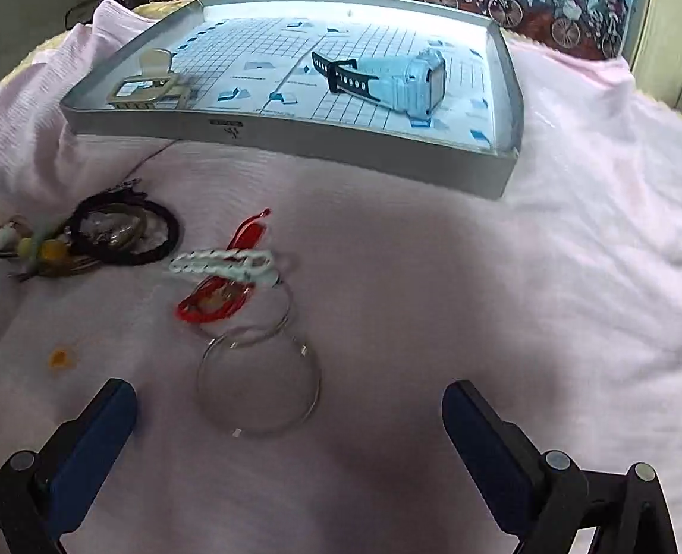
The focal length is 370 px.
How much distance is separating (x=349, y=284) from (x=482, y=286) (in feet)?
0.193

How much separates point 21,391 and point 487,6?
3.523 feet

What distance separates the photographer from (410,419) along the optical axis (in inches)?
4.71

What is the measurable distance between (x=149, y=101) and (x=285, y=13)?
222 millimetres

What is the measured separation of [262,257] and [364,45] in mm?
248

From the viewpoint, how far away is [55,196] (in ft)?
0.645

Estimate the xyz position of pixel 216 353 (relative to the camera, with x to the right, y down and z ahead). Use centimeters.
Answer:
(-4.7, 2.9, 13.1)

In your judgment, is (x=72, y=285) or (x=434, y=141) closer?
(x=72, y=285)

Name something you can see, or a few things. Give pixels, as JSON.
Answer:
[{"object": "ring", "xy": [260, 380]}]

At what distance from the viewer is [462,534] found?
0.307 feet

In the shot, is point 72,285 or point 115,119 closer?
point 72,285

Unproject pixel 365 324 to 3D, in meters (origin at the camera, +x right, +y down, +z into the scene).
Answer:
(0.010, 0.019, 0.143)

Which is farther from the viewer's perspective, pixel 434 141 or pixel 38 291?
pixel 434 141

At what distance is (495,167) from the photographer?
0.170 meters

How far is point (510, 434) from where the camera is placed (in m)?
0.079

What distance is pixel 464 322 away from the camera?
142 millimetres

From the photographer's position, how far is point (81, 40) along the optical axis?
0.306 meters

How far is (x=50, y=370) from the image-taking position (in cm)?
10.3
